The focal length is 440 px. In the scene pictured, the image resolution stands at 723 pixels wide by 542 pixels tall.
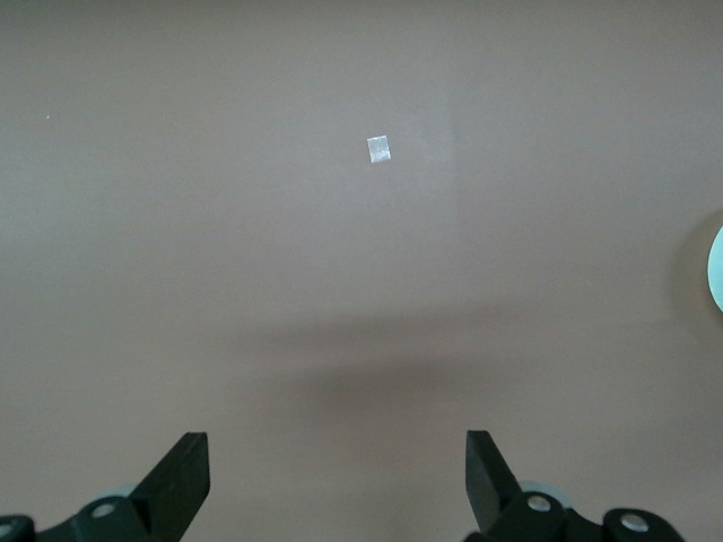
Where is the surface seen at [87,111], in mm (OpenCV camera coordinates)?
(-348, -207, 544)

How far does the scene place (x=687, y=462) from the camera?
587 millimetres

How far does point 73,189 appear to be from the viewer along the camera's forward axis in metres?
0.560

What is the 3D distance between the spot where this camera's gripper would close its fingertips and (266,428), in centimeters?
47.8

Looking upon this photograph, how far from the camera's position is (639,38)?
509mm

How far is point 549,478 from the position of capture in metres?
0.597

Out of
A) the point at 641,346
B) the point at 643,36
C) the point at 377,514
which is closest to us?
the point at 643,36

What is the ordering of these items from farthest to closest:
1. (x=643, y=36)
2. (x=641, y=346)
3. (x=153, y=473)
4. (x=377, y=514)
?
(x=377, y=514) > (x=641, y=346) > (x=643, y=36) > (x=153, y=473)

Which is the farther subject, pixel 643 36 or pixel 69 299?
pixel 69 299

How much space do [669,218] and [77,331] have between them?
0.783 metres

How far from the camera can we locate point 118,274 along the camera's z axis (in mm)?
575

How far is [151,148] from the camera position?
548 mm

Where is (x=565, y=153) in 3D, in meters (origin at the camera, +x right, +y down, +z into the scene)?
(0.244, -0.150, 0.531)

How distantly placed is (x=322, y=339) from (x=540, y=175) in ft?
1.130

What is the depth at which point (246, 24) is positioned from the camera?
522 mm

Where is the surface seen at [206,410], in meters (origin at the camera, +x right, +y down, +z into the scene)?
(-0.219, 0.185, 0.600)

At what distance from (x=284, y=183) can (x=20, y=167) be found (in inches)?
13.49

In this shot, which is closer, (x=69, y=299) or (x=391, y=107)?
(x=391, y=107)

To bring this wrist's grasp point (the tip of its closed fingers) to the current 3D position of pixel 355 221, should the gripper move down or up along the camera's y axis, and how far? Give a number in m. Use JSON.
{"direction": "up", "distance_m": 0.130}

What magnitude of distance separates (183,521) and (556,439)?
57.3 cm

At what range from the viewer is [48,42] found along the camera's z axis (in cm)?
53.3

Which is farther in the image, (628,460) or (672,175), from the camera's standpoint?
(628,460)

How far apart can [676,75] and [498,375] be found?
42.1 centimetres

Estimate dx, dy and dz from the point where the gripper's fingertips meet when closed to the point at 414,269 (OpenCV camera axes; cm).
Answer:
(7.3, -7.1, 39.5)

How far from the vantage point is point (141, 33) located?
0.528 metres

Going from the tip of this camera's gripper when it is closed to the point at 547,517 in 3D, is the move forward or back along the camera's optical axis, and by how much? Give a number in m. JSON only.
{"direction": "back", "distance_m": 0.065}

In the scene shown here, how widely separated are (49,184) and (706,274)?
0.848 m
